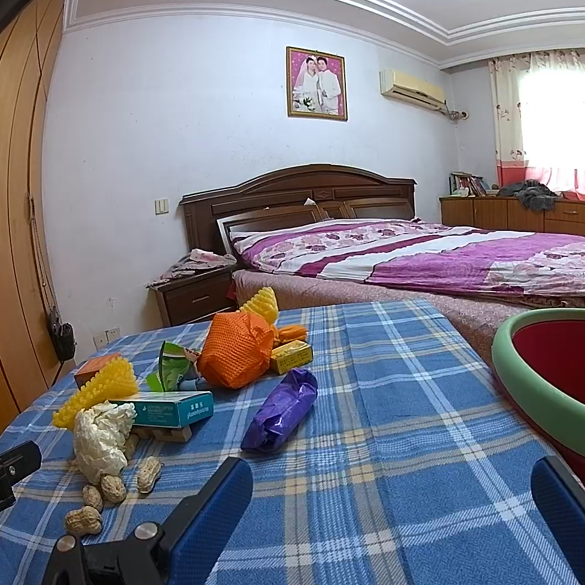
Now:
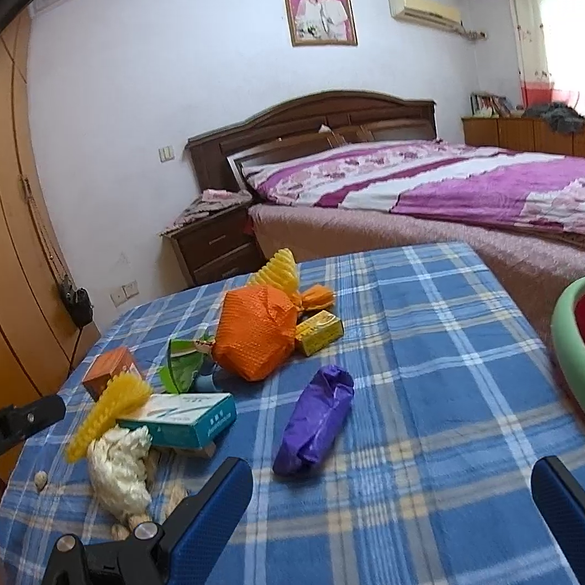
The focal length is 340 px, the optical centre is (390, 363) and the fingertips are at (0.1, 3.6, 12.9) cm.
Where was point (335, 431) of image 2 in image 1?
[299, 419]
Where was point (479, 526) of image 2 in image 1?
[421, 489]
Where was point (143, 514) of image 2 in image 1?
[117, 476]
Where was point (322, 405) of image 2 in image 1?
[289, 396]
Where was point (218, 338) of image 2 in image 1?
[205, 349]
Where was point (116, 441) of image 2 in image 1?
[104, 411]
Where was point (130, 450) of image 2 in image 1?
[116, 419]
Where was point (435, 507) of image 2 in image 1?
[381, 474]
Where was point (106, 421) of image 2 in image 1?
[97, 395]
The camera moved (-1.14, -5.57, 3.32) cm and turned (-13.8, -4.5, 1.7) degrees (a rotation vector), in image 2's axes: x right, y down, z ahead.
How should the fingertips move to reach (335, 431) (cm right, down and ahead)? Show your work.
Same point in image 1: (299, 419)
Lens distortion: small
With the camera's turn undone = (299, 419) rotated by (13.8, 4.5, -1.7) degrees = (328, 338)
Shift in y = 338 - 431 = -93 px
Pixels from centre = 338 - 363 = -25 px
Depth = (focal length * move down - pixels from centre * move ahead) / shift = (340 * (-5.57) - (-25) * 3.32) / (-93) = (-1893.8 - (-83)) / (-93) = -1810.8 / (-93) = 19.5 cm
Right of the camera = (x - centre x) * depth / focal length = (335 - 390) * 19.5 / 340 = -3.2 cm
Down from the camera = (y - centre y) * depth / focal length = (431 - 363) * 19.5 / 340 = 3.9 cm
Offset = (right, down, depth) - fingertips = (-3.2, 3.9, 19.5) - (0.1, 3.6, 12.9) = (-3.3, 0.3, 6.6) cm
Is that point where the fingertips would close? no
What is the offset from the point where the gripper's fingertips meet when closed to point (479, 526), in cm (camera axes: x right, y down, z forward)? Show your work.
Same point in image 1: (421, 489)
Lens distortion: too large to triangulate
Estimated depth: about 14.7 cm
Right of the camera: about 4.3 cm
Down from the camera: about 7.9 cm
Offset = (right, down, depth) - fingertips = (4.3, 7.9, 14.7) - (0.1, 3.6, 12.9) = (4.2, 4.3, 1.8) cm
Is that point where the fingertips would close? no
